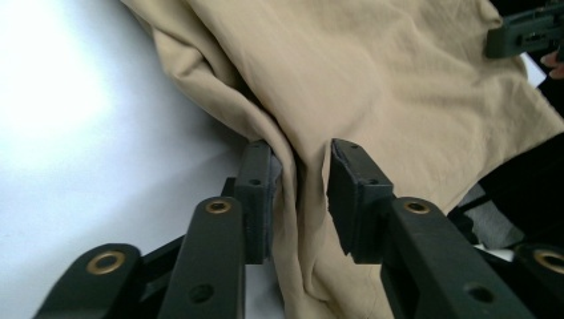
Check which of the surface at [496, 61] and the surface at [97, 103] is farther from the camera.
surface at [496, 61]
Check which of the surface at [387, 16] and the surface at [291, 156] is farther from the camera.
surface at [387, 16]
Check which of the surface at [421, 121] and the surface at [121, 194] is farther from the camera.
surface at [421, 121]
